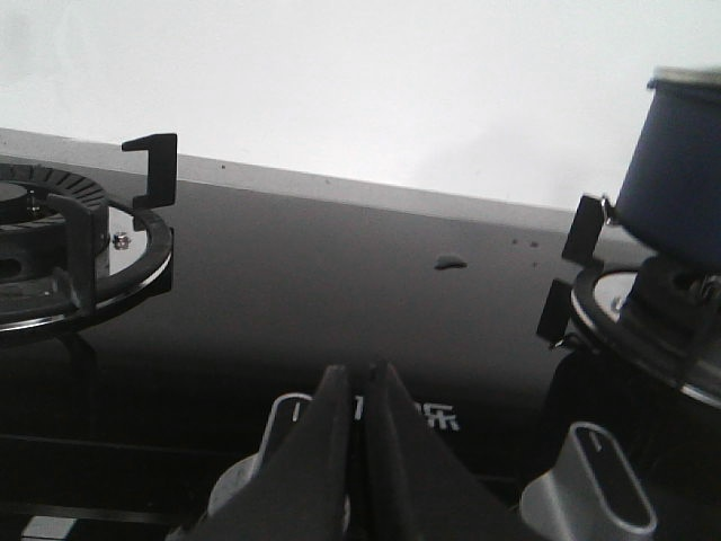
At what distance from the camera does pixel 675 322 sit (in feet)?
1.06

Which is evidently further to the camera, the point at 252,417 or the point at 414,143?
the point at 414,143

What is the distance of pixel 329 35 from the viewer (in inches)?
20.18

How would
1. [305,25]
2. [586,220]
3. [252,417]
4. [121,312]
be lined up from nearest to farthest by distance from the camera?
[252,417] → [121,312] → [586,220] → [305,25]

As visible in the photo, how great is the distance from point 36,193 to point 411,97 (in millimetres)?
340

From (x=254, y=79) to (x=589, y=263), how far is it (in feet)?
1.10

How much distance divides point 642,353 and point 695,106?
0.440 feet

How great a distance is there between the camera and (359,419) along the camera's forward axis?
0.321 feet

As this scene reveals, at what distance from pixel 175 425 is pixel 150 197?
0.658 feet

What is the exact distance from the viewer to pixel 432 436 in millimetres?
73

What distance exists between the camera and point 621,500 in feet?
0.52

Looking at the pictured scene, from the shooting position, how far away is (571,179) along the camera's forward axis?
0.58 meters

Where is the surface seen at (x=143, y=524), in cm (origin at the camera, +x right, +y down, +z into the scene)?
(-6.7, 8.6, 17.4)

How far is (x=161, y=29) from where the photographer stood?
50.1 cm

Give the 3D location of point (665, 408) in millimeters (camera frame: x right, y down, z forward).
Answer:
(150, 79, 277)

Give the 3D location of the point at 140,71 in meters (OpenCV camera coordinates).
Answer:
(-0.203, -0.162, 0.514)

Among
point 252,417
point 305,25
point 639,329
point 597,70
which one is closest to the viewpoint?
point 252,417

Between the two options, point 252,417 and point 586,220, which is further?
point 586,220

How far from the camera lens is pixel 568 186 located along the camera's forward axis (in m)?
0.59

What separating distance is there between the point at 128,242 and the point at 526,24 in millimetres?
405

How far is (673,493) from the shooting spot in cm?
22.4

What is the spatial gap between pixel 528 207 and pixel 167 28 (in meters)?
0.39

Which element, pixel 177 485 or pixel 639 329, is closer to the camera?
pixel 177 485
